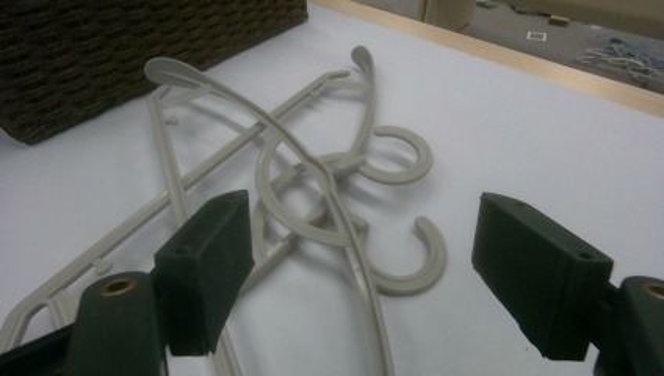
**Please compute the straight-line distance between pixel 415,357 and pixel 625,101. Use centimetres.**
Around 39 centimetres.

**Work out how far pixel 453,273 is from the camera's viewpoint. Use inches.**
Roughly 9 inches.

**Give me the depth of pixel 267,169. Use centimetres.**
It's about 26 centimetres away.

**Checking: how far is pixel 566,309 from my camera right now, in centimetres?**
Maybe 7 centimetres.

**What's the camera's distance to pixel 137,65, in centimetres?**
35 centimetres, roughly.

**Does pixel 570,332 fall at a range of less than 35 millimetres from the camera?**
No.

